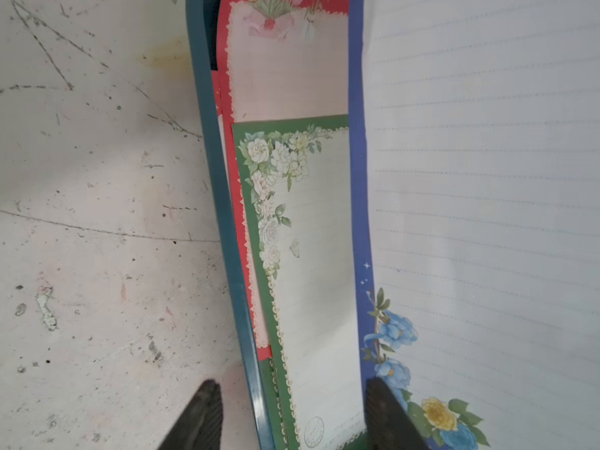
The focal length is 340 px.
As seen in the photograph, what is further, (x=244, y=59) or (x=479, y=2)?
(x=244, y=59)

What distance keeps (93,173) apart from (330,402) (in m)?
0.22

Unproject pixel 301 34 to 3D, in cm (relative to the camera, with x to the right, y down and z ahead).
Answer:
(0.1, -12.4, 23.2)

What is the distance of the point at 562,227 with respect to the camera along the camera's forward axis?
4.77 inches

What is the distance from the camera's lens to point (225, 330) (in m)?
0.24

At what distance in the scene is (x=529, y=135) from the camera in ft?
0.39

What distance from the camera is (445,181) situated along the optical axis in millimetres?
138

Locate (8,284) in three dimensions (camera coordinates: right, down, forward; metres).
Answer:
(-0.157, 0.030, 0.185)

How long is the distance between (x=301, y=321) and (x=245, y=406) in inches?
2.64

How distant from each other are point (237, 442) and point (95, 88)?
235 millimetres

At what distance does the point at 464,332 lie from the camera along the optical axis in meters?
0.15

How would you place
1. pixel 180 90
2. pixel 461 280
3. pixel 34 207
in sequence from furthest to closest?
pixel 180 90, pixel 34 207, pixel 461 280

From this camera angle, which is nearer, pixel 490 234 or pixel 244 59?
pixel 490 234

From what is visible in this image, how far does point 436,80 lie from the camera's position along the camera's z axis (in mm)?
131

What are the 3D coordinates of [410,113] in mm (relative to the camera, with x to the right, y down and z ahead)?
(45, -43, 139)

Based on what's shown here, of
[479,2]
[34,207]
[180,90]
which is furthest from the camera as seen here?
[180,90]

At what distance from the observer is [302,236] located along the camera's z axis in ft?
0.83

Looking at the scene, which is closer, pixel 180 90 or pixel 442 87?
pixel 442 87

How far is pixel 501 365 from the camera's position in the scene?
0.15 metres

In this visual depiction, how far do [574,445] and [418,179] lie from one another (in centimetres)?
11.1

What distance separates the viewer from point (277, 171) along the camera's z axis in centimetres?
24.0

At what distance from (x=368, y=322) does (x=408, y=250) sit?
42mm

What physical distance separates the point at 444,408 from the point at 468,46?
0.14 m
